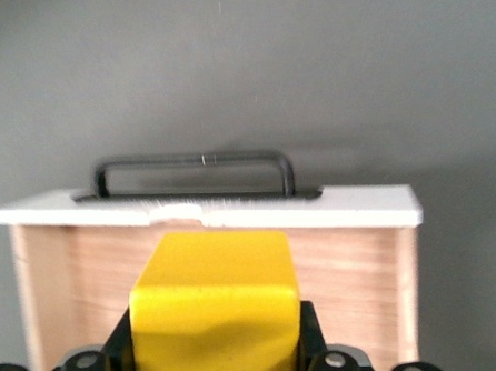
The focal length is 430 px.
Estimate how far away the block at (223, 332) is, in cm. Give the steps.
Physical size: about 4.9 cm
Edges: (131, 332), (299, 332)
Size in pixels = 299 - 131 = 168 px
Depth = focal length * physical size / size in pixels = 430 * 4.9 / 168 = 12.5 cm
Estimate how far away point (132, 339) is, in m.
0.127
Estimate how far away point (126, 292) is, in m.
0.439
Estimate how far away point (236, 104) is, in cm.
44.8
